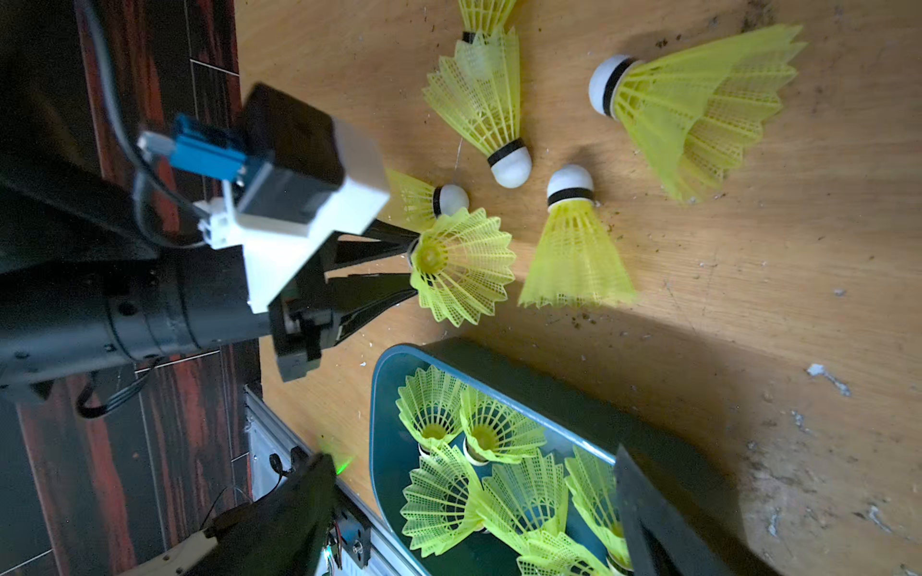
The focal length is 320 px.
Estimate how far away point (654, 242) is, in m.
0.179
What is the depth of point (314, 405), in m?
0.470
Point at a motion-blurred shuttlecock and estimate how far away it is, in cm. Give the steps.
Location: (462, 257)
Endpoints: (462, 208), (462, 320)
Apparent size = 320 - 208 = 112 px
True size ≈ 6.6 cm
Distance = focal length · true size / apparent size = 320 · 6.6 / 112 = 18.9 cm
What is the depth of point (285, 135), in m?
0.109
